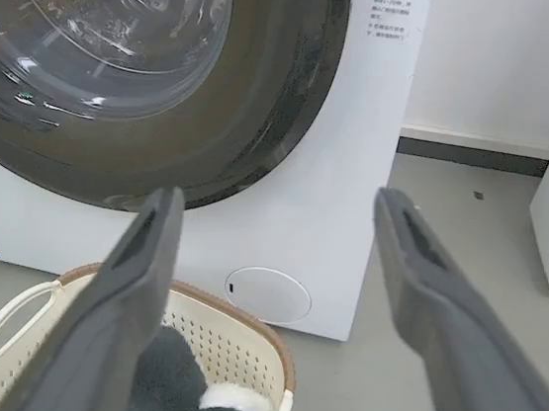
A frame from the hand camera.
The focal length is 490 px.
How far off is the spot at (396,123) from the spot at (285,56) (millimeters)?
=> Straight line: 124 millimeters.
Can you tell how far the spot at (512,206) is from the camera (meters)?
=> The camera is 0.934 meters from the spot at (512,206).
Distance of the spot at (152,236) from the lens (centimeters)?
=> Around 9.5 centimeters.
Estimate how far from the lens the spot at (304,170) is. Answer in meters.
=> That's 0.490 meters.
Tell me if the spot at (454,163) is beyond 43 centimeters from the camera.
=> Yep.
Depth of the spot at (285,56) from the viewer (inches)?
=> I'd estimate 14.7 inches.
